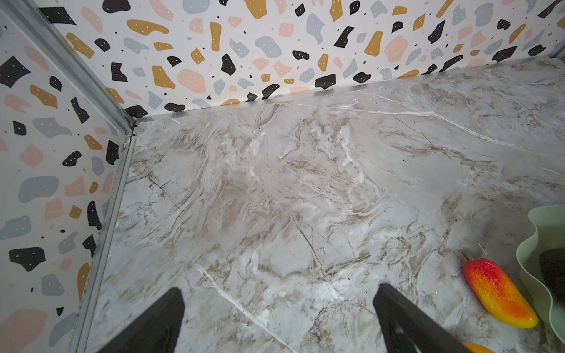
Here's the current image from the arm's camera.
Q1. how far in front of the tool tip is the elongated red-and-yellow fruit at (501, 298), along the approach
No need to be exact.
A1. 102 mm

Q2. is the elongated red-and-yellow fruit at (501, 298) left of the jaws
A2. No

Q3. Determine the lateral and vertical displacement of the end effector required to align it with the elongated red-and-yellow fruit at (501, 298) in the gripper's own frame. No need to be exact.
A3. Right: 290 mm; down: 149 mm

